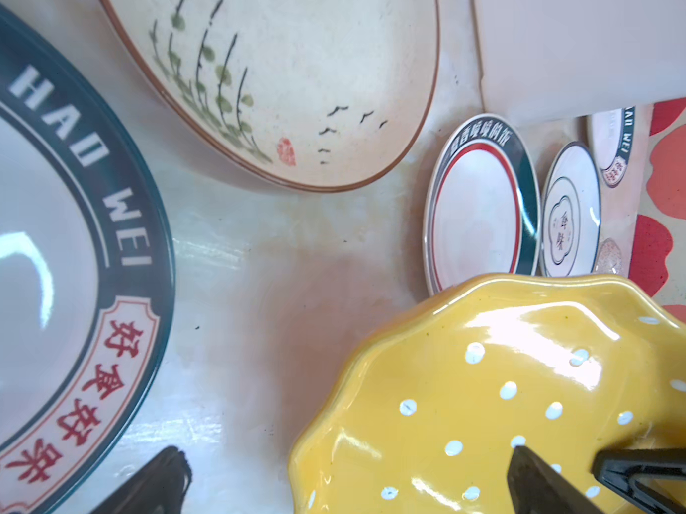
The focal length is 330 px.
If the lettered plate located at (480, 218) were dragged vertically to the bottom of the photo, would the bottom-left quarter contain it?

no

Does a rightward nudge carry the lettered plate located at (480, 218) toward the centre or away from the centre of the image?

away from the centre

